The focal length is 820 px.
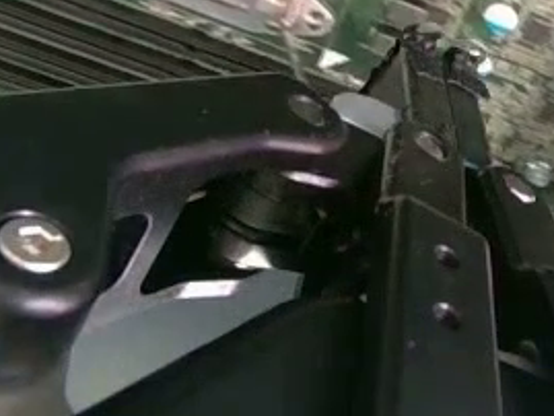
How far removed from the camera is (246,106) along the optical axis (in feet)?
0.342

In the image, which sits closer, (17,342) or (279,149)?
(17,342)

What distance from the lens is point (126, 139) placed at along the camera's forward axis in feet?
0.293

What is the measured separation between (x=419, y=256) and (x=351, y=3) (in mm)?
144

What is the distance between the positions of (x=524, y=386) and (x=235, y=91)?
0.165ft

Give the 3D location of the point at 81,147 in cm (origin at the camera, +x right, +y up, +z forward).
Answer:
(-2.0, 0.6, 8.5)

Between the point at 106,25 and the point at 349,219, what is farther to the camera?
the point at 106,25

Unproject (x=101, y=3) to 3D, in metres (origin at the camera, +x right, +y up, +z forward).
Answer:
(-0.047, 0.056, 0.224)

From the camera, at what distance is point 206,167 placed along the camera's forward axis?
96 mm

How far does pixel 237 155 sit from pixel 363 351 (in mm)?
30

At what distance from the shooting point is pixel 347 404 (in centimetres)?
7.7

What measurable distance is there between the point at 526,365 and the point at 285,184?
1.47 inches

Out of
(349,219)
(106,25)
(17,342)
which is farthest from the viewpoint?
(106,25)

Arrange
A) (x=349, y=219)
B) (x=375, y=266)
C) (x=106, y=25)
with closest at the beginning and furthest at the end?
(x=375, y=266), (x=349, y=219), (x=106, y=25)

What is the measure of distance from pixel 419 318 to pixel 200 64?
0.167 meters

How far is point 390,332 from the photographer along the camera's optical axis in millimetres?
78

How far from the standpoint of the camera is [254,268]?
11.0cm

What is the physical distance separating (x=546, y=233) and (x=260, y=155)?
0.043 metres

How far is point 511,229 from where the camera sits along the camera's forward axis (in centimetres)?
11.1

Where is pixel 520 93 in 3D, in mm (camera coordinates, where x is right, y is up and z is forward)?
(71, 33, 231)

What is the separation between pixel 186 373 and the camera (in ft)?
0.243

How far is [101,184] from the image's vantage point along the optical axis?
0.082m
